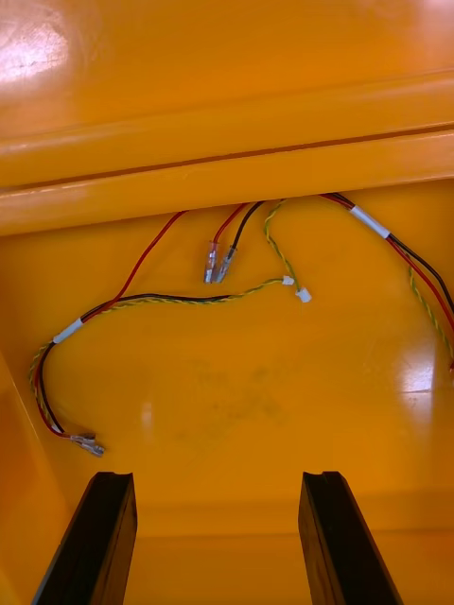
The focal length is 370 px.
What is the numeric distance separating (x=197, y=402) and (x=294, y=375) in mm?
65

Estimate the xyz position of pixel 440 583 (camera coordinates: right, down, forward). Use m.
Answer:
(0.153, 0.195, 0.256)

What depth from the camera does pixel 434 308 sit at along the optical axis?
0.686ft

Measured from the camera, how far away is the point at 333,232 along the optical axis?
19.5 centimetres

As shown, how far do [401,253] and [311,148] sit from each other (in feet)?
0.336

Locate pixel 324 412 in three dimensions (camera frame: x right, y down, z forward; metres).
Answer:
(0.069, 0.072, 0.243)

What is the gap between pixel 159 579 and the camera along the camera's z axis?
0.279m

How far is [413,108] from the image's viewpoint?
0.378ft

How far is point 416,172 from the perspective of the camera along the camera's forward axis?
0.122m

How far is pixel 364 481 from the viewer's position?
0.267 m

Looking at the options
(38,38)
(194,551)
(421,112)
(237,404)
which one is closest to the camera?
(421,112)

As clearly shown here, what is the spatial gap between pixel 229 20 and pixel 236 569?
0.346 m

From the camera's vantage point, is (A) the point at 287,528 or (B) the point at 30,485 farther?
(A) the point at 287,528

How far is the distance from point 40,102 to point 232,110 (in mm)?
112

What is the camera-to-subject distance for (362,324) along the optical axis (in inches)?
8.51

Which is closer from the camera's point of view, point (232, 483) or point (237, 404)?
point (237, 404)

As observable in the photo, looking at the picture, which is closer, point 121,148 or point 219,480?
point 121,148

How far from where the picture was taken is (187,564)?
28.7 centimetres

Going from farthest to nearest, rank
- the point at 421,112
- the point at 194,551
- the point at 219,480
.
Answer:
the point at 194,551
the point at 219,480
the point at 421,112

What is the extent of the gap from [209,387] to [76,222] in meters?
0.141

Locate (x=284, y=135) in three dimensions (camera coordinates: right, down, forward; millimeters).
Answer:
(21, -54, 120)

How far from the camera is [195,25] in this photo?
6.35 inches

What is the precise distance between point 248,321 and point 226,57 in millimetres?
133
